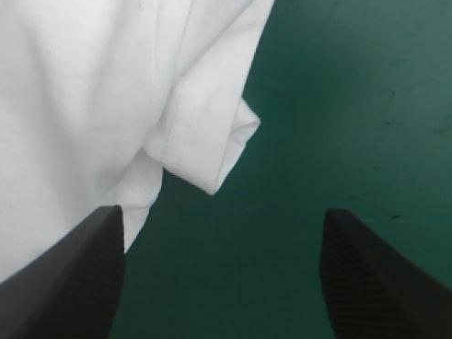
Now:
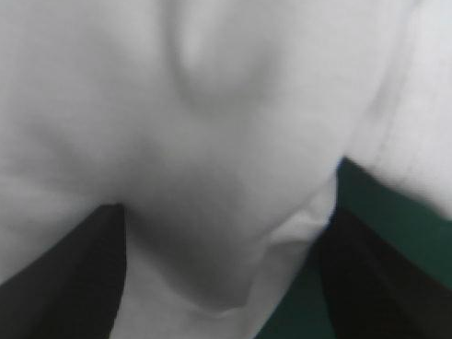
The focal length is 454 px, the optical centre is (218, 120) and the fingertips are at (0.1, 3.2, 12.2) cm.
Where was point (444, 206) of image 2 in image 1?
[202, 187]
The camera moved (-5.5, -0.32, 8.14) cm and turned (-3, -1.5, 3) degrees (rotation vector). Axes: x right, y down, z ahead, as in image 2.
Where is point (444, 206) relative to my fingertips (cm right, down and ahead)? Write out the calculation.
Match in image 1: (202, 187)
Lens distortion: small
Corrected for the turn = (202, 187) rotated by (3, 1.5, -3) degrees = (217, 163)
Disparity in x = 217 − 444 = -227 px
Pixels from centre = 217 − 218 = -1 px
Depth = (focal length × move right − pixels from centre × move ahead) / disparity = (454 × (-5.5) − (-1) × 8.14) / (-227) = (-2497 − (-8.14)) / (-227) = -2488.86 / (-227) = 11.0 cm
Right of the camera = (x − centre x) × depth / focal length = (444 − 218) × 11.0 / 454 = 5.5 cm
Down from the camera = (y − centre y) × depth / focal length = (206 − 120) × 11.0 / 454 = 2.1 cm
Offset = (right, down, depth) − fingertips = (5.5, 2.1, 11.0) − (0.1, 3.2, 12.2) = (5.4, -1.1, -1.2) cm
Would the fingertips close on that exact spot? no
